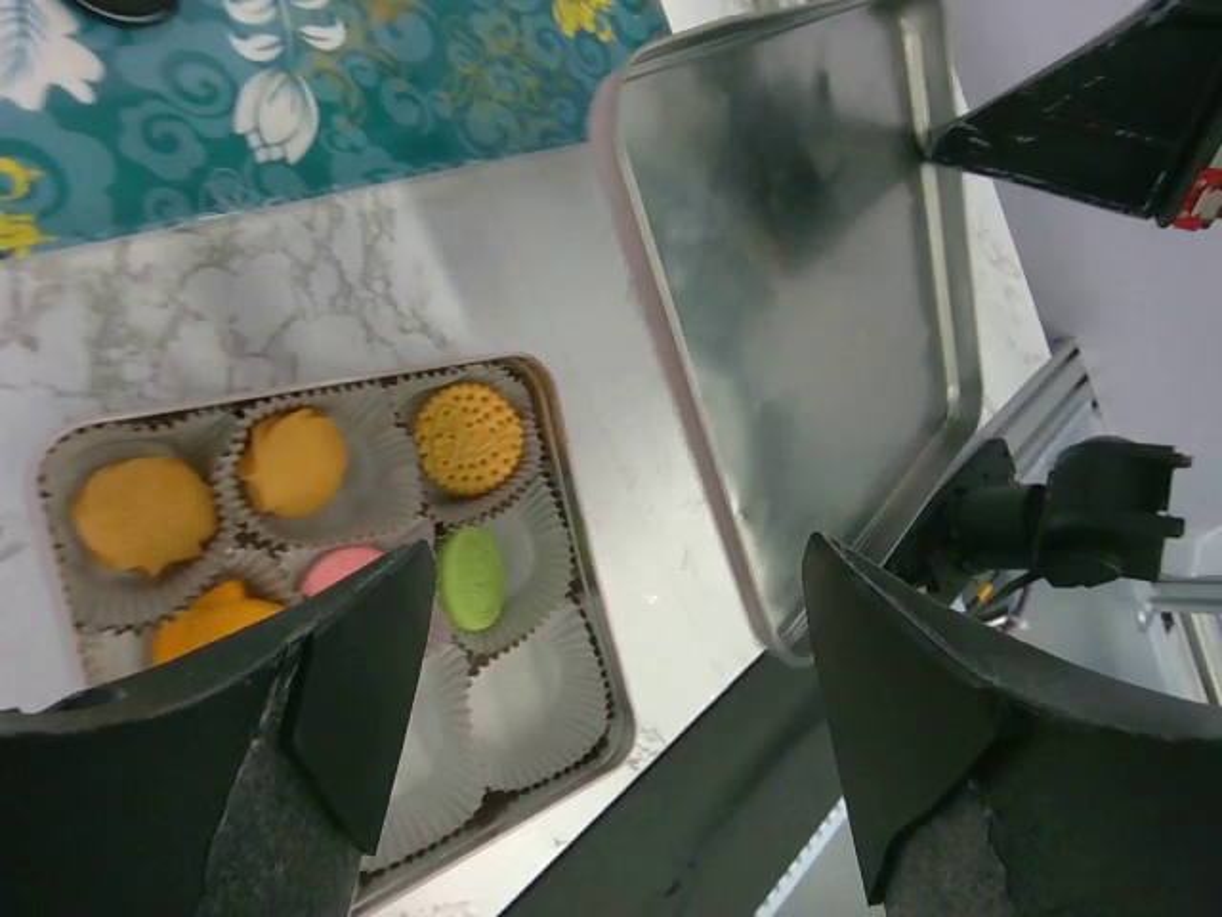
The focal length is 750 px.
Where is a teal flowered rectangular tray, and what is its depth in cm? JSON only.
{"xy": [239, 104], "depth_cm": 30.0}
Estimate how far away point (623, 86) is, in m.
0.176
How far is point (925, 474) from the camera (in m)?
0.311
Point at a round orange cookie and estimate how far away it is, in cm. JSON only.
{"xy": [468, 434], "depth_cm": 32.2}
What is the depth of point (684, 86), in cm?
19.4
